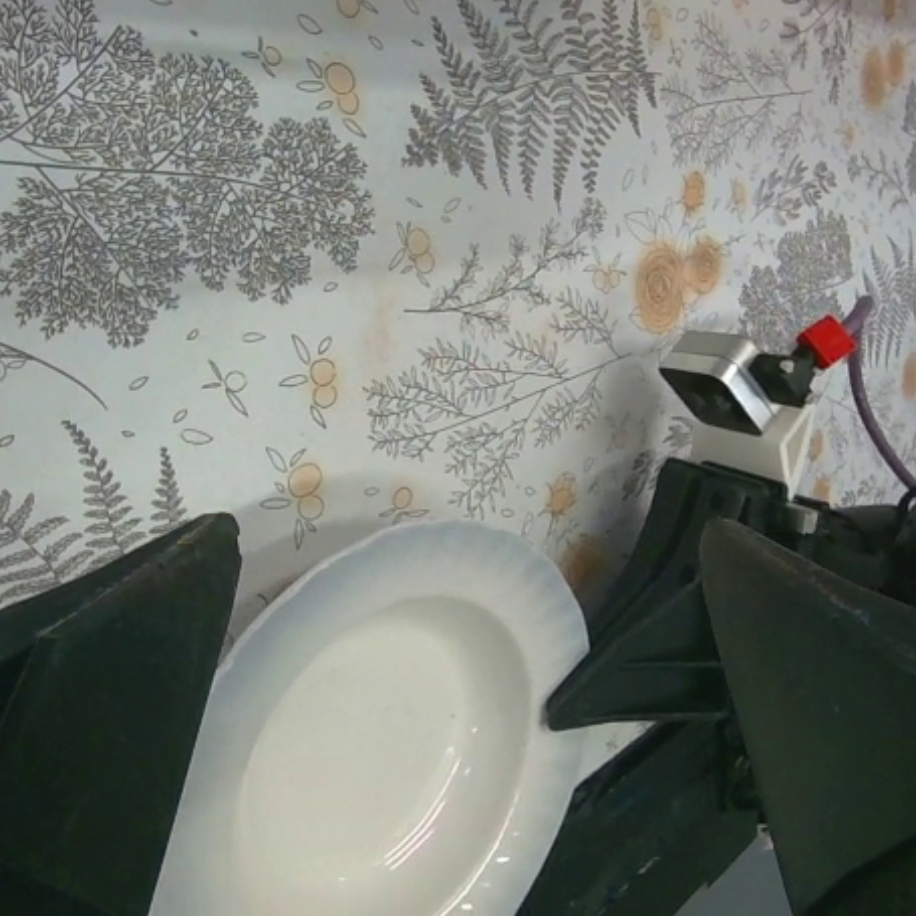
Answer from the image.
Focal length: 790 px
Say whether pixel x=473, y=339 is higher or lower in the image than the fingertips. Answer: higher
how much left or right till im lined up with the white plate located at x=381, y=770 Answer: 34 millimetres to the left
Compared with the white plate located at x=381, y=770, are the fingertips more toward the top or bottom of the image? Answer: top
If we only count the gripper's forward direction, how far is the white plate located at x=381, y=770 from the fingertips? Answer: 11 millimetres
